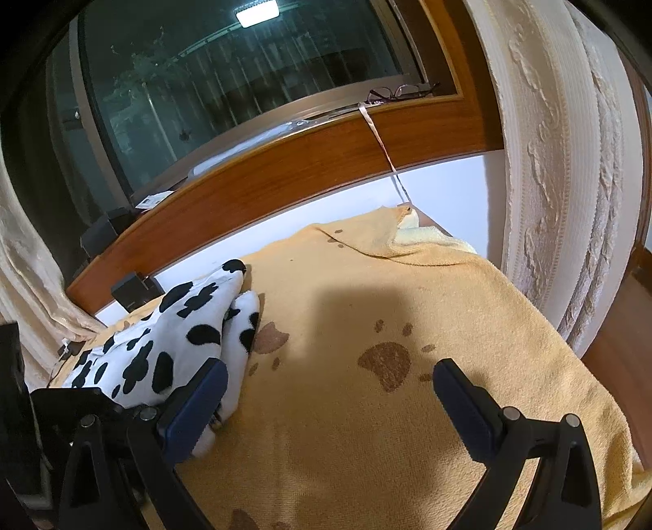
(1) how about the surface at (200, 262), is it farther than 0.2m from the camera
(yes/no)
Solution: yes
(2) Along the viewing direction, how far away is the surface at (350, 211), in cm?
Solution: 40.7cm
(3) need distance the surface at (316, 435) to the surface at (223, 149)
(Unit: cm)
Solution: 47.1cm
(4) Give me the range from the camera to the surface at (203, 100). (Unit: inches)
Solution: 50.4in
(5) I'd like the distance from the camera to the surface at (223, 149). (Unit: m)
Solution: 0.389m
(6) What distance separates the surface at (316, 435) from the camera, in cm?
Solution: 14.8cm
